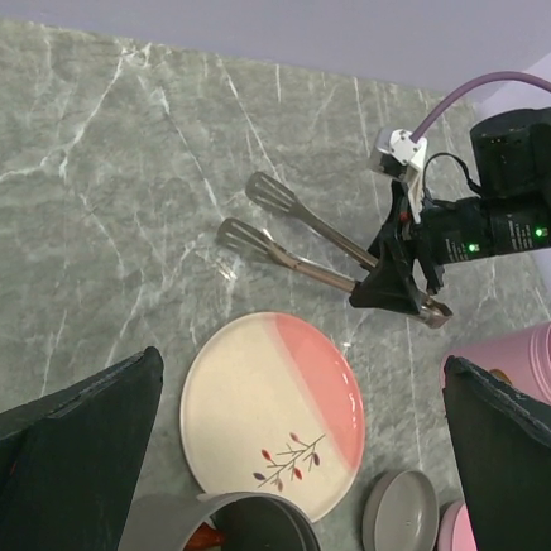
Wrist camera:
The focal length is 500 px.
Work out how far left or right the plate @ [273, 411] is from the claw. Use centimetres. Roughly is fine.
About 4 centimeters to the left, I think.
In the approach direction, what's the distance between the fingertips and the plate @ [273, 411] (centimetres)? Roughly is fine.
That'd be 15 centimeters.
